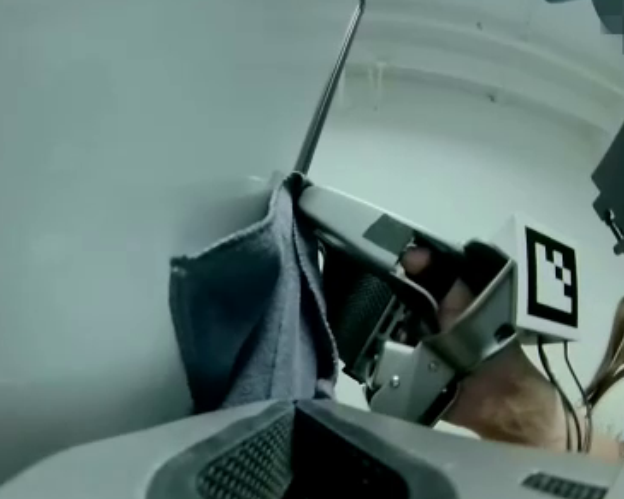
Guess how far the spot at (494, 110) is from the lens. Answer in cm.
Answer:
164.7
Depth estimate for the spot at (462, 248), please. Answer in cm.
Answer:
12.8
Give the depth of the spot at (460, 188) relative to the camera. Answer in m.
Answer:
1.464
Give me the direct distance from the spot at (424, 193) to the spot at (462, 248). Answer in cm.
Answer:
151.2
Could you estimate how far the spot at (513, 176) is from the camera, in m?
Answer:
1.452
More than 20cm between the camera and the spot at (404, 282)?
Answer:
no
